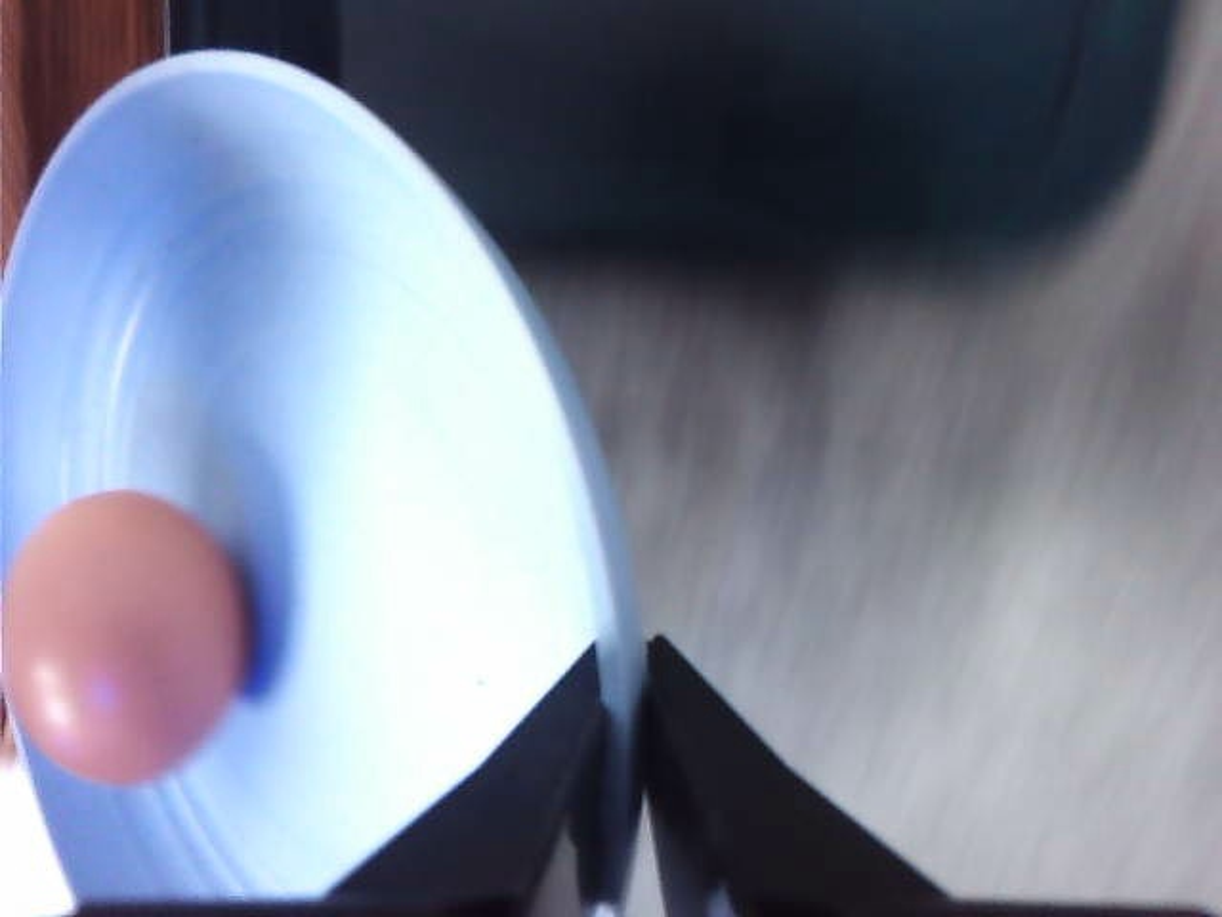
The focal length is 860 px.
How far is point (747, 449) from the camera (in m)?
0.184
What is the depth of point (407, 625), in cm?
15.5
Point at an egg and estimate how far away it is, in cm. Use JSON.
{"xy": [125, 619], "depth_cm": 16.1}
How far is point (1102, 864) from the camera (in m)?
0.155
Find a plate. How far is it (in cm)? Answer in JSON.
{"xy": [270, 333], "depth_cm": 16.6}
